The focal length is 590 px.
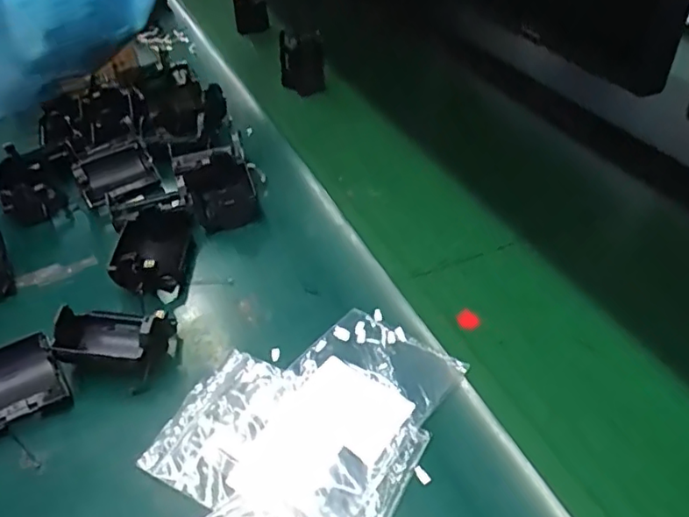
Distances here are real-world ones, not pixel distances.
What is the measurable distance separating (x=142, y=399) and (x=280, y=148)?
1.068ft

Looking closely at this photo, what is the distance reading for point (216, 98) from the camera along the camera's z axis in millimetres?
643

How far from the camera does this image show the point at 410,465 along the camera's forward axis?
342 mm

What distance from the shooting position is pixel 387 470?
33.7cm

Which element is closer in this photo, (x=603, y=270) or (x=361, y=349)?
(x=361, y=349)

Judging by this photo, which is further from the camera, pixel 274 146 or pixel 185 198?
pixel 274 146

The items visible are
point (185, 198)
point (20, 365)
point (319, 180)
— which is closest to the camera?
point (20, 365)

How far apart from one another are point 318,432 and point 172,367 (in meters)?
0.127

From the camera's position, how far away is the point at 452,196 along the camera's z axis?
59.6 centimetres

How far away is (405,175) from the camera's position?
628mm

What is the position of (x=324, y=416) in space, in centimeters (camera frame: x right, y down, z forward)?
(-1.2, 9.9, 36.6)

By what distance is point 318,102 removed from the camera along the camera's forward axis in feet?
2.462

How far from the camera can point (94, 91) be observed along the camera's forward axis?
70.6 centimetres

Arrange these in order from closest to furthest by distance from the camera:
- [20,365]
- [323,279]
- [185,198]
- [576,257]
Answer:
[20,365] → [323,279] → [185,198] → [576,257]

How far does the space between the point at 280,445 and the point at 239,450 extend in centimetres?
2.5

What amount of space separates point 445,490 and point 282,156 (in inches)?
15.42

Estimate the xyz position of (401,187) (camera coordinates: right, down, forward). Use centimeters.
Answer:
(5.8, -7.3, 60.1)

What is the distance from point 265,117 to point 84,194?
0.733 ft

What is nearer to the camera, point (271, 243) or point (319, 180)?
point (271, 243)

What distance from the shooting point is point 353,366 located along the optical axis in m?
0.392

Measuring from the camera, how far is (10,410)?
1.266 ft

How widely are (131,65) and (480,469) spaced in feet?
2.254

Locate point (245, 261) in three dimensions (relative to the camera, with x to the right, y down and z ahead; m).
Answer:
(-0.082, 0.003, 0.486)
